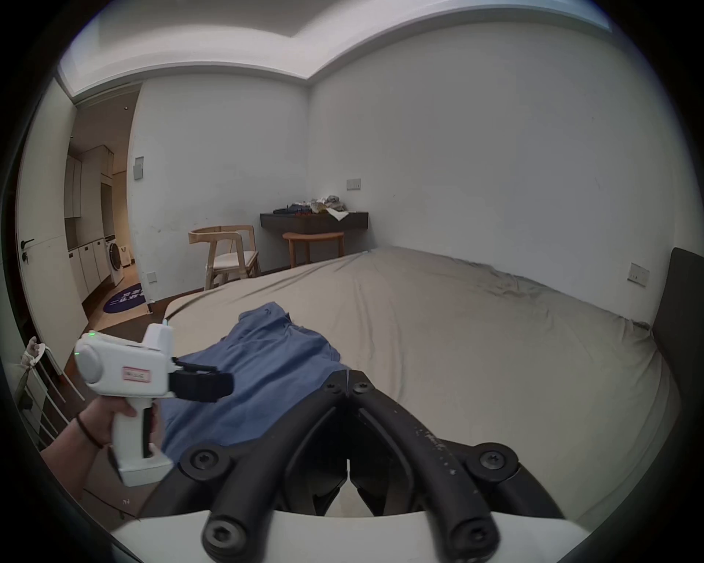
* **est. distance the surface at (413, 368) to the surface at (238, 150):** 90 inches.
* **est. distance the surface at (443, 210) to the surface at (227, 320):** 52 inches.
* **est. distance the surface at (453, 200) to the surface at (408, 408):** 49 inches.
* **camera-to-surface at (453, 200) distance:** 46 inches.
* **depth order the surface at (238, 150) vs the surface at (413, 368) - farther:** The surface at (238, 150).
